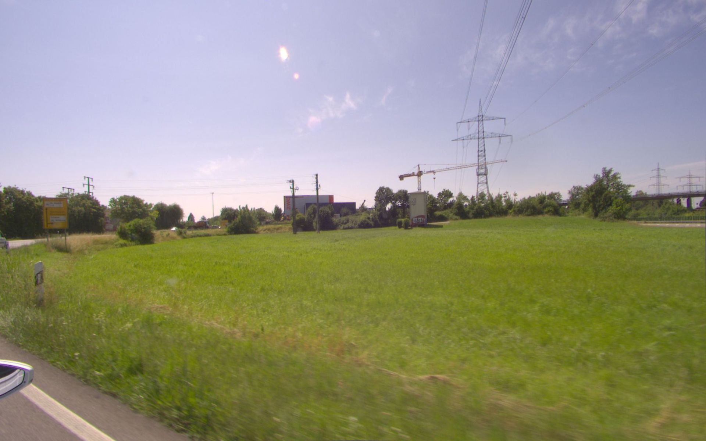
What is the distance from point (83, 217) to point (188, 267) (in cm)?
7270

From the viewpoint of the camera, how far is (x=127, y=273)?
19.4m

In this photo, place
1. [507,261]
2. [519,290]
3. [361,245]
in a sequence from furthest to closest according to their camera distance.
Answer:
[361,245] > [507,261] > [519,290]

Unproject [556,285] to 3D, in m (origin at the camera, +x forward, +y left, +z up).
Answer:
(12.56, -7.07, -1.94)

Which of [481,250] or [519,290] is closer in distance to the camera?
[519,290]

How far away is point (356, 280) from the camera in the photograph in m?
15.0

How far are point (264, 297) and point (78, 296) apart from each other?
500 centimetres

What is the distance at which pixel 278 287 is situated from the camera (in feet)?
44.3

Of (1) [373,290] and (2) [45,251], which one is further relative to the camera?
(2) [45,251]

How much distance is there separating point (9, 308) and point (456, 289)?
36.5 ft

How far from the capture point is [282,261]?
2398cm

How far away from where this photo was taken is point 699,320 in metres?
7.99

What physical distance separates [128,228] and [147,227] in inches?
181

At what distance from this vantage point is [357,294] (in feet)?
36.4

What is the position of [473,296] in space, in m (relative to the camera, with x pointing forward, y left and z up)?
(11.23, -3.72, -2.06)

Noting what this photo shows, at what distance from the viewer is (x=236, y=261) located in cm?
2379

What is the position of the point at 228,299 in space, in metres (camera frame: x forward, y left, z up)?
(11.82, 4.09, -2.28)

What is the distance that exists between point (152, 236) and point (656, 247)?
233ft

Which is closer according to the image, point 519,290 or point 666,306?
point 666,306

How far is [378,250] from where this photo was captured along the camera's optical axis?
32.3 meters

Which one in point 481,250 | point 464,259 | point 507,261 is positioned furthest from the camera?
point 481,250

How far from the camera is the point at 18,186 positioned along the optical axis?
184 ft

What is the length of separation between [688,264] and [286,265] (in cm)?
2021
